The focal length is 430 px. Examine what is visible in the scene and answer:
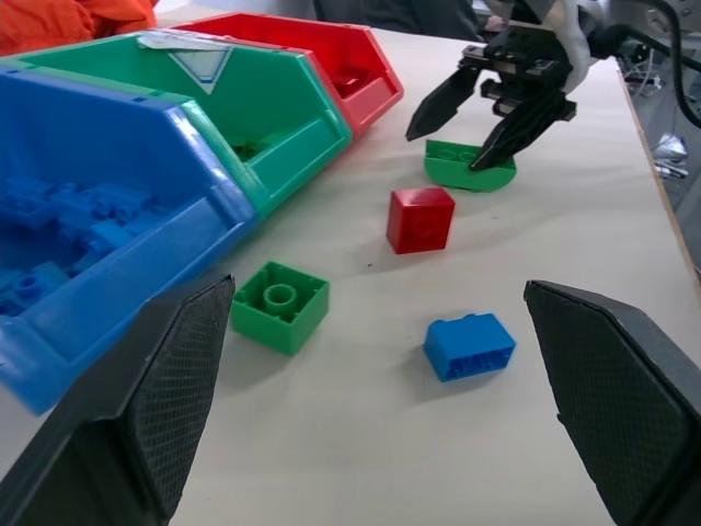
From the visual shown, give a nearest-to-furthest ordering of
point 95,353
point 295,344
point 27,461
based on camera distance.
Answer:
point 27,461 → point 95,353 → point 295,344

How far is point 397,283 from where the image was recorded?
0.23 m

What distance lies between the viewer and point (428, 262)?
243 millimetres

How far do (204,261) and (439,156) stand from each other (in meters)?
0.19

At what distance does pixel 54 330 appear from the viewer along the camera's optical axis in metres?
0.14

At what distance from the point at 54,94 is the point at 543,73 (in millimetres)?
282

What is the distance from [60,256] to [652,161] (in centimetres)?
44.8

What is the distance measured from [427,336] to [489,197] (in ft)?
0.50

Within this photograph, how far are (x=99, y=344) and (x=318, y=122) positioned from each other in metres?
0.19

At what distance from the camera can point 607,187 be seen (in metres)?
0.32

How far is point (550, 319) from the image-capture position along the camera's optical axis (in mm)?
91

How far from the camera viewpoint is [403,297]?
0.720 feet

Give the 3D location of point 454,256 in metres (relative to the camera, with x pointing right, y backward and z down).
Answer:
(0.061, -0.248, -0.004)

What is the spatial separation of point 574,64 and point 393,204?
6.27 inches

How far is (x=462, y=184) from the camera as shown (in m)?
0.30

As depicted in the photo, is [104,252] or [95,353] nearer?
[95,353]

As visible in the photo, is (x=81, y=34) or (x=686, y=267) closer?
(x=686, y=267)

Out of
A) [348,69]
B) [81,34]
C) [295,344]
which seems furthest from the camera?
[81,34]

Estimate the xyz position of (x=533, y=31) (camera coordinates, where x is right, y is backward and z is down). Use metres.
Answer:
(0.125, -0.284, -0.156)

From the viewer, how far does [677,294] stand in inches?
9.07

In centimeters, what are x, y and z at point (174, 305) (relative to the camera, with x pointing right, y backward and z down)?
(-3.0, -7.5, 0.7)

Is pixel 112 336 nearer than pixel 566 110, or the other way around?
pixel 112 336

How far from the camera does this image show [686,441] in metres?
0.06
